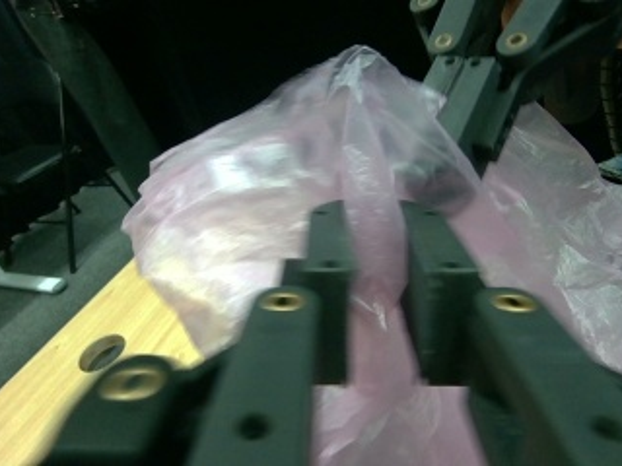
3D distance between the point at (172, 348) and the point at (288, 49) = 0.879 m
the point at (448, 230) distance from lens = 0.090 m
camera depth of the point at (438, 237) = 0.088 m
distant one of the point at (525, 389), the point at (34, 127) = the point at (34, 127)
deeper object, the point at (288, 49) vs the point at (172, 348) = the point at (288, 49)
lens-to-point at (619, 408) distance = 0.049 m
